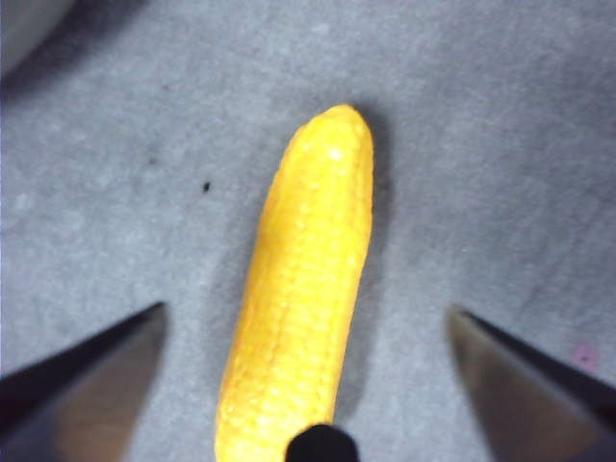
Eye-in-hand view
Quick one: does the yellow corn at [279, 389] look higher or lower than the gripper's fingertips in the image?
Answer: In the image, the yellow corn at [279, 389] appears lower than the gripper's fingertips.
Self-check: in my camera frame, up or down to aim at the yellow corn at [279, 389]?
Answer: Down, in the camera frame.
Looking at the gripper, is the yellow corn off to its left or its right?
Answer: Confirmed: left.
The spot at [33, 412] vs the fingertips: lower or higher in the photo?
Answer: The spot at [33, 412] is lower in the photo.
